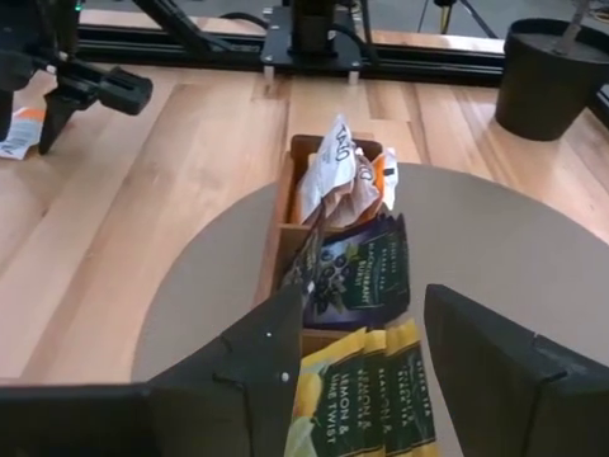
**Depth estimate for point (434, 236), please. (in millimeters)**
335 millimeters or so.

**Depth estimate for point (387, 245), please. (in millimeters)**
228 millimeters or so.

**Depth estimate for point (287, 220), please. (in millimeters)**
286 millimeters or so.

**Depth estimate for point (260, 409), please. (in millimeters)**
65 millimeters or so.

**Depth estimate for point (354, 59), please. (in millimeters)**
522 millimeters or so.

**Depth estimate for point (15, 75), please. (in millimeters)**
295 millimeters or so.

